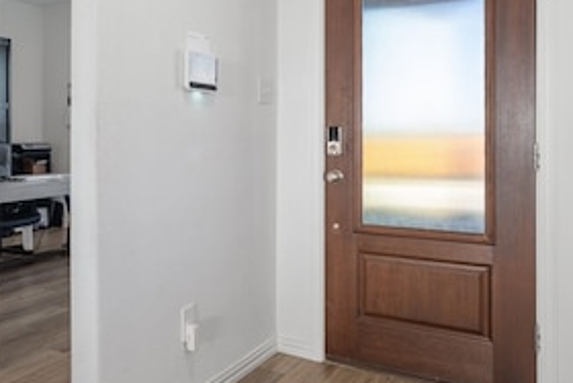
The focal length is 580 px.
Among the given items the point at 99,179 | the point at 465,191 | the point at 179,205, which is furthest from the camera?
the point at 465,191

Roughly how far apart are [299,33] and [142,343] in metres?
1.72

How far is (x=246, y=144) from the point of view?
2792 millimetres

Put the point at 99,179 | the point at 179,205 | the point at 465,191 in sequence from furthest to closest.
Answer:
the point at 465,191
the point at 179,205
the point at 99,179

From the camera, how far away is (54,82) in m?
7.03

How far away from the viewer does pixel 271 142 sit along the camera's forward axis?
3.05 meters

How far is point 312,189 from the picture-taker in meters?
3.06

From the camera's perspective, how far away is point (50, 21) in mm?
6947

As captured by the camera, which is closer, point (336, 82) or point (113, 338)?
point (113, 338)

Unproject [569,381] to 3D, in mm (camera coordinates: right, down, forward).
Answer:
(1089, 736, 2645)

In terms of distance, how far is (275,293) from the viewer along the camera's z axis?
10.5 ft

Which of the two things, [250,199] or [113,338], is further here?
[250,199]

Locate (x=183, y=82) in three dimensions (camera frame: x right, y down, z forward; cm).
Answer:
(-42, -44, 226)

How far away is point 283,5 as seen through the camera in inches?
119

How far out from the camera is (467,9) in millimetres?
2687

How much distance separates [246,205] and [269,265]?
0.42 meters

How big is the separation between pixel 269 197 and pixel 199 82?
91 centimetres

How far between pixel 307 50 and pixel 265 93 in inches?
12.5

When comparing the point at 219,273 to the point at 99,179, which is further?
the point at 219,273

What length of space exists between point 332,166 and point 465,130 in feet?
2.08

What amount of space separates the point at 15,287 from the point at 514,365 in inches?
130

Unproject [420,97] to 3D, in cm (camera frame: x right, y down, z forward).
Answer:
(59, -45, 280)

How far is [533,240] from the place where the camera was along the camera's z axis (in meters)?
2.66
